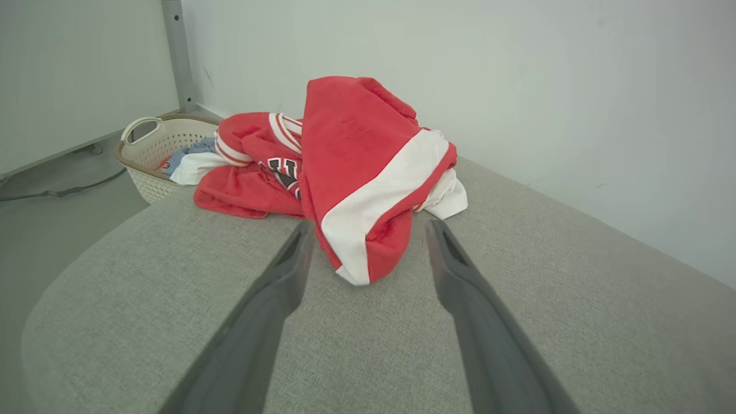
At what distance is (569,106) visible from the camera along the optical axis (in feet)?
1.621

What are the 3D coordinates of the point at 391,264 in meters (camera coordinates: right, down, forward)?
(0.019, 0.051, 0.216)

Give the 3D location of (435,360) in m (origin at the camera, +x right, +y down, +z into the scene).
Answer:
(0.049, 0.116, 0.199)

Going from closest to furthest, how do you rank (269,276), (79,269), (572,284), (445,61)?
(269,276) < (79,269) < (572,284) < (445,61)

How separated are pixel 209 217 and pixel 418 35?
49.5cm

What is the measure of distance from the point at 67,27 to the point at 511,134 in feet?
3.081

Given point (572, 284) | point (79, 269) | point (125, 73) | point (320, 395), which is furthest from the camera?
point (125, 73)

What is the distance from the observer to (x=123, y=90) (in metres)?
0.696

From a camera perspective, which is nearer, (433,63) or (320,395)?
(320,395)

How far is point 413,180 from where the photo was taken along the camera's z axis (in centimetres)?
24.6

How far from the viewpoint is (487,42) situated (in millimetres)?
496

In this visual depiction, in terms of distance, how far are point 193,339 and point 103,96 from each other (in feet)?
2.602

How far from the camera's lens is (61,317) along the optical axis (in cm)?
18.0

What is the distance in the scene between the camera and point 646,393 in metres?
0.207

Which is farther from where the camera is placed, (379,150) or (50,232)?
(50,232)

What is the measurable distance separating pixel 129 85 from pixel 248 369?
0.928 metres

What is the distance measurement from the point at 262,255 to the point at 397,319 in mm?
122

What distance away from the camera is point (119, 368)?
0.538ft

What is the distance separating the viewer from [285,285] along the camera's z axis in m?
0.079

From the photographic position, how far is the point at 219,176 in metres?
0.283

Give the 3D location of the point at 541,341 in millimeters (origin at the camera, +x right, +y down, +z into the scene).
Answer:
(141, 116, 222)

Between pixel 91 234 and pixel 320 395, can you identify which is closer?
pixel 320 395

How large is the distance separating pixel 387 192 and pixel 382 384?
0.136 m
